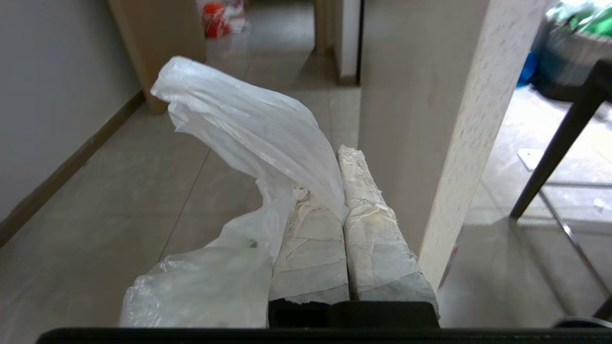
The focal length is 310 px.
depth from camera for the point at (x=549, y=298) 2.9 feet.
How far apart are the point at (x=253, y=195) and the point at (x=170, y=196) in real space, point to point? 1.1 feet.
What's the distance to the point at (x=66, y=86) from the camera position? 4.6 feet.
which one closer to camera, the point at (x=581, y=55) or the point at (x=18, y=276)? The point at (x=18, y=276).
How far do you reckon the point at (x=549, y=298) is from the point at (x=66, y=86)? 6.6 feet.
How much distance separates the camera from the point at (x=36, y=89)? 4.1 feet.
